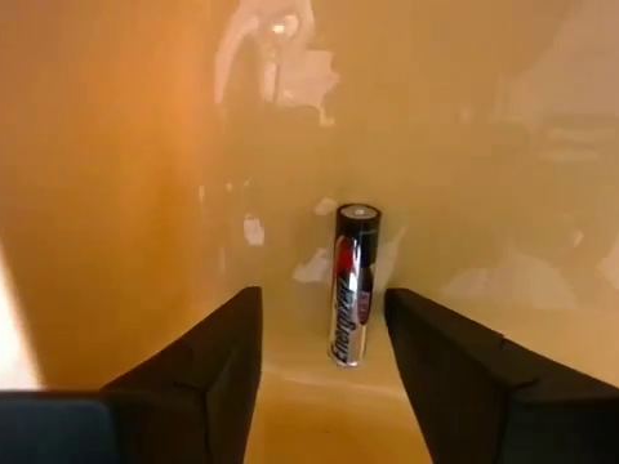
Looking at pixel 216,371 and pixel 172,121, the camera sits closer to pixel 216,371.
Looking through the camera, pixel 497,299 is about 116 millimetres away.
Looking through the camera, pixel 473,48 is about 91 millimetres away.
The z-distance from the camera to pixel 29,68 is 101 millimetres.
The image puts pixel 201,106 at a depth of 101 millimetres.
